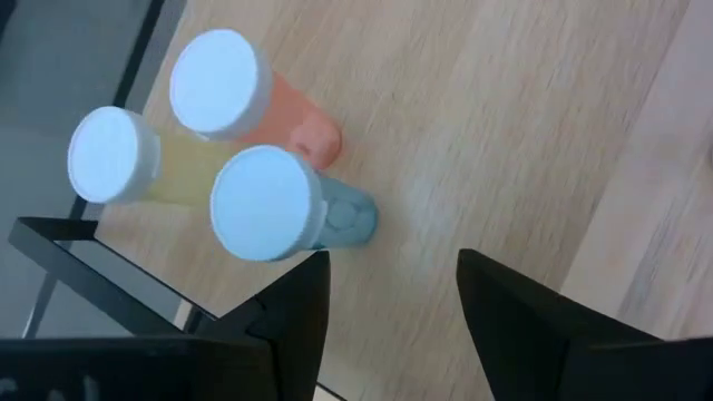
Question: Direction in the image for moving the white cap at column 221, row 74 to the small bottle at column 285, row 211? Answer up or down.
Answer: Down.

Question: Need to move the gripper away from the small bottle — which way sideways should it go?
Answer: Right.

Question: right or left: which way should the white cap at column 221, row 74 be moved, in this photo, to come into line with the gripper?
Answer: Right.

